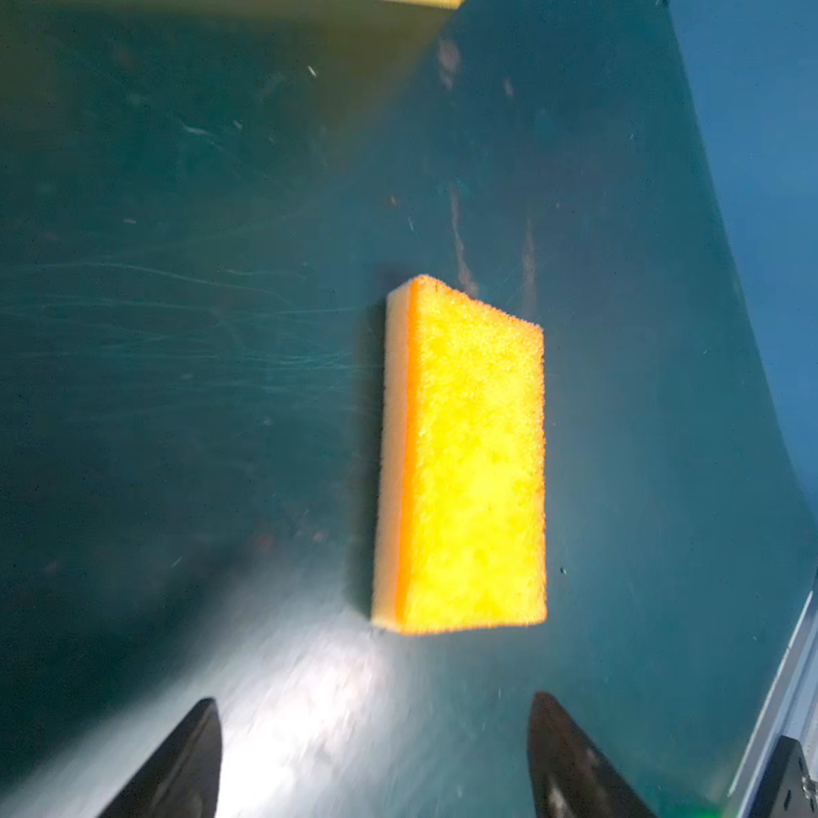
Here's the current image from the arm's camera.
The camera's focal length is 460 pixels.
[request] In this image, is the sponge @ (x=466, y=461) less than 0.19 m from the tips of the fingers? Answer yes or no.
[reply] yes
